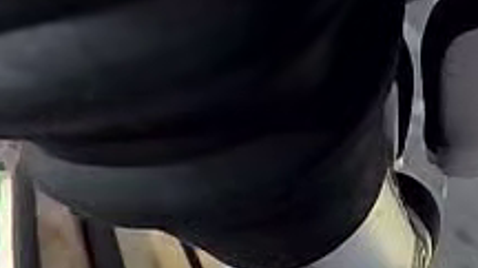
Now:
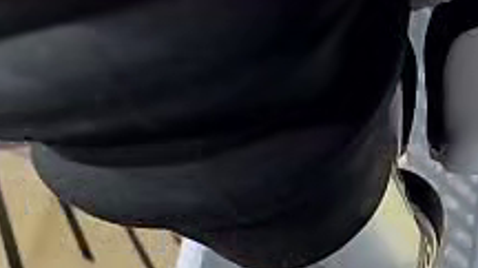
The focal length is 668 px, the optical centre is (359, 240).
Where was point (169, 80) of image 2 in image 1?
on the gripper
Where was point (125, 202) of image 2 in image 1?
on the gripper
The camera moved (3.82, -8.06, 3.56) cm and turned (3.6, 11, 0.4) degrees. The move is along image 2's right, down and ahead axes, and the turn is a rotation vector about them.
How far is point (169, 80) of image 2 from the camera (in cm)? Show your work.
In image 1: it moves with the camera, so can't triangulate
Depth by eye ≈ 6.0 cm
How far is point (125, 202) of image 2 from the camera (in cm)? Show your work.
In image 1: it moves with the camera, so can't triangulate
Depth by eye ≈ 8.0 cm
